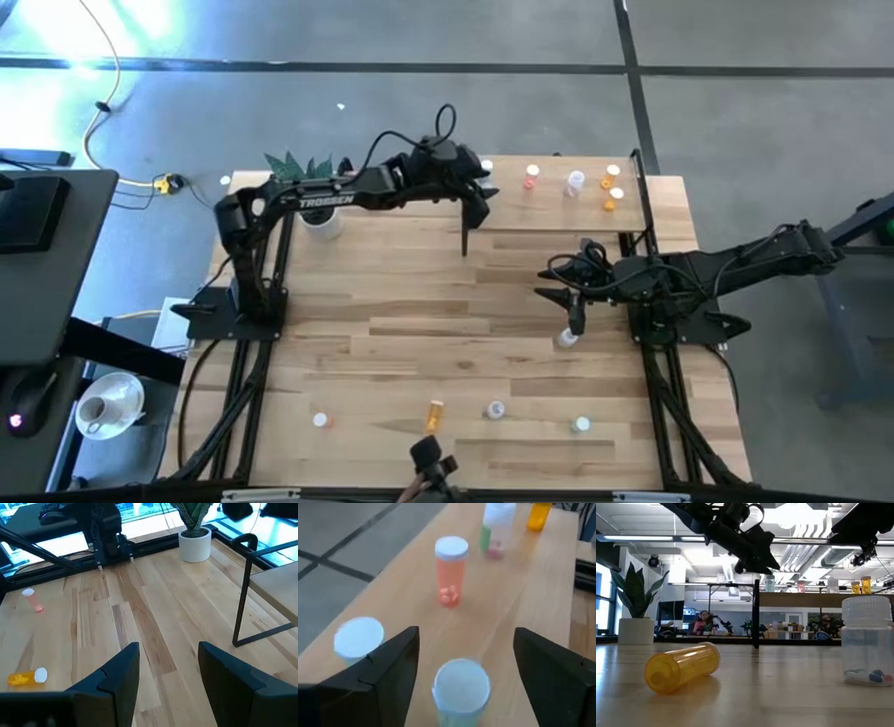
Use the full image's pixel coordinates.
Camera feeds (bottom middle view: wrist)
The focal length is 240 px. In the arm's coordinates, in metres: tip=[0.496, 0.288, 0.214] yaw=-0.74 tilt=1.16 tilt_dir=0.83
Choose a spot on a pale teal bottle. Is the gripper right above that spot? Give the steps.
Pale teal bottle: at (461, 688)
Going straight down, the gripper lands at: (464, 703)
Offset right in the image ≈ -0.005 m
Offset up in the image ≈ -0.018 m, ignoring height (the point only appears above the landing spot because of the viewpoint)
Image right, in the arm's axes = (cos(yaw), sin(yaw)) = (cos(-0.74), sin(-0.74)) = (0.738, -0.674)
Image up, in the arm's axes = (-sin(yaw), cos(yaw)) = (0.674, 0.738)
Move = offset right × image right + offset up × image up = -0.005 × (0.738, -0.674) + (-0.018) × (0.674, 0.738) = (-0.016, -0.010) m
Target = tip + move = (0.496, 0.288) + (-0.016, -0.010) = (0.480, 0.278) m
Length of the move = √((-0.016)² + (-0.010)²) = 0.019 m
Lined up (within 0.02 m)? 0.019 < 0.02, so yes
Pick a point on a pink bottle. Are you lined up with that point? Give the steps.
Pink bottle: at (450, 570)
Going straight down, the gripper lands at: (464, 703)
Offset right in the image ≈ -0.010 m
Offset up in the image ≈ 0.091 m
Image right, in the arm's axes = (cos(yaw), sin(yaw)) = (cos(-0.74), sin(-0.74)) = (0.738, -0.674)
Image up, in the arm's axes = (-sin(yaw), cos(yaw)) = (0.674, 0.738)
Move = offset right × image right + offset up × image up = -0.010 × (0.738, -0.674) + 0.091 × (0.674, 0.738) = (0.054, 0.074) m
Target = tip + move = (0.496, 0.288) + (0.054, 0.074) = (0.550, 0.362) m
Length of the move = √(0.054² + 0.074²) = 0.092 m
Lined up (within 0.02 m)? 0.092 ≥ 0.02, so no
